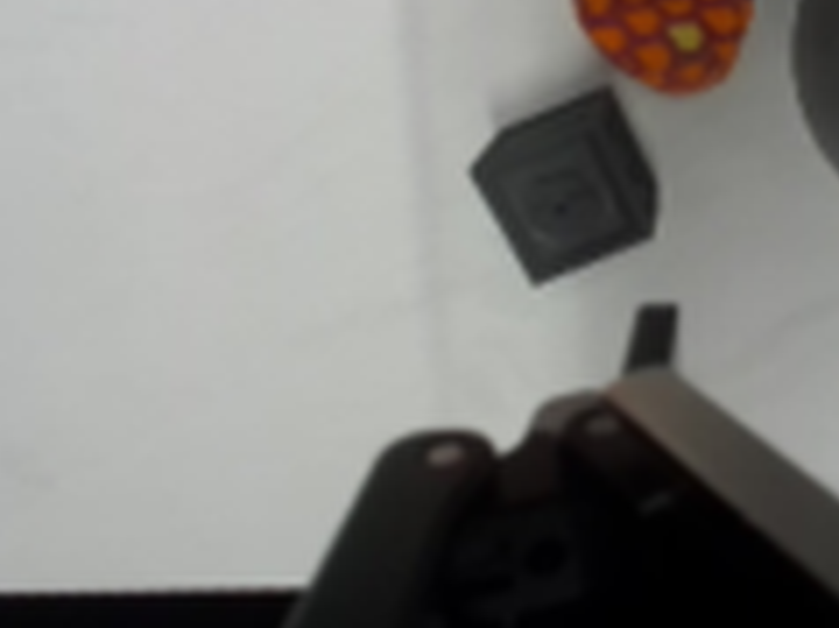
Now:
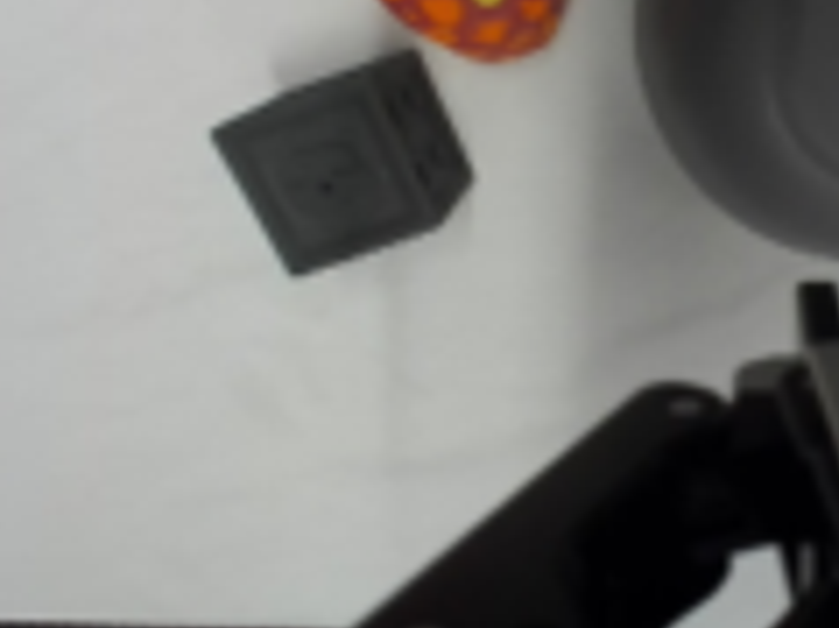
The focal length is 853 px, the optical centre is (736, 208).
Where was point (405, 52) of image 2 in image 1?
[603, 88]
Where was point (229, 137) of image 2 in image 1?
[481, 172]
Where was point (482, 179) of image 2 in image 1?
[665, 192]
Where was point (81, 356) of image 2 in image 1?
[333, 361]
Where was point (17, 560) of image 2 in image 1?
[279, 537]
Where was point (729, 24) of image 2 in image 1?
out of view
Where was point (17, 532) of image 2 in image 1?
[280, 513]
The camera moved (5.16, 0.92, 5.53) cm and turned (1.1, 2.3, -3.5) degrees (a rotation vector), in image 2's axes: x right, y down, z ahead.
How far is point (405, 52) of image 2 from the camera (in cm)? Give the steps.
Same point in image 1: (603, 88)
Lens distortion: small
With the camera's turn undone = (603, 88) rotated by (-1.1, -2.3, 3.5) degrees = (575, 95)
Disparity in x = 575 − 405 = 170 px
Pixels from centre = 575 − 736 = -161 px
Depth = (focal length × move right − pixels from centre × move ahead) / disparity = (853 × 5.16 − (-161) × 5.53) / 170 = (4401.48 − (-890.33)) / 170 = 5291.81 / 170 = 31.1 cm
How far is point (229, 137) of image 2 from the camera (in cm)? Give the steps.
Same point in image 1: (481, 172)
Lens distortion: small
With the camera's turn undone = (481, 172) rotated by (-1.1, -2.3, 3.5) degrees = (446, 171)
Disparity in x = 446 − 229 = 217 px
Pixels from centre = 446 − 736 = -290 px
Depth = (focal length × move right − pixels from centre × move ahead) / disparity = (853 × 5.16 − (-290) × 5.53) / 217 = (4401.48 − (-1603.7)) / 217 = 6005.18 / 217 = 27.7 cm
